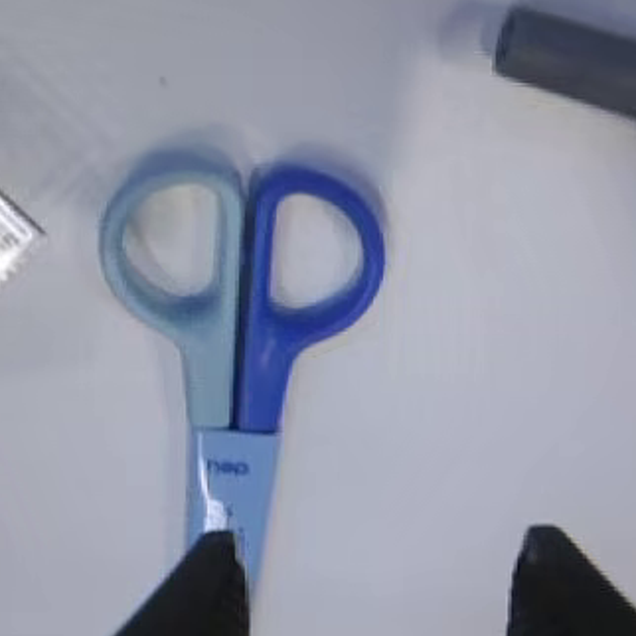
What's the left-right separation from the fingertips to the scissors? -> Left 2.5 centimetres
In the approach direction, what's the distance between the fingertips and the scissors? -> 7.8 centimetres
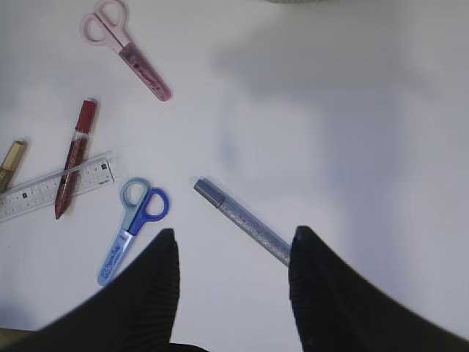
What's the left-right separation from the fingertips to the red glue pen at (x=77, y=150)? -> Left 15.9 centimetres
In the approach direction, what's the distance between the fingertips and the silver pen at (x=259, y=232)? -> 18.8 centimetres
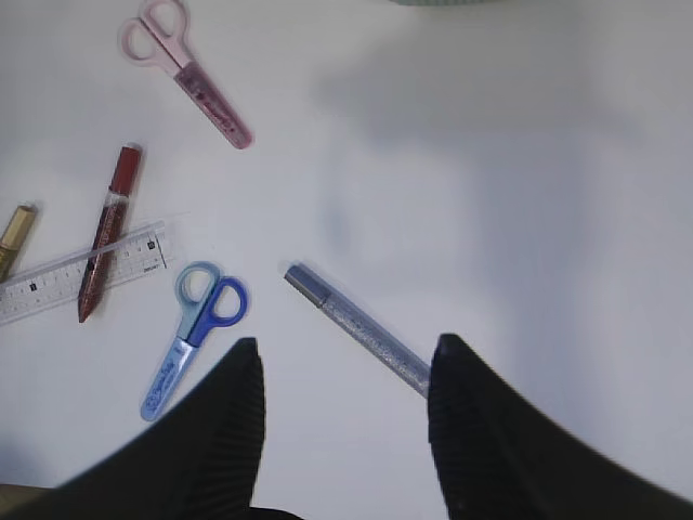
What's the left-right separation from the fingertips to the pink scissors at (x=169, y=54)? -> Left 11.5 centimetres
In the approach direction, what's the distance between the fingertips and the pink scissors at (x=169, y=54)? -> 29.7 centimetres
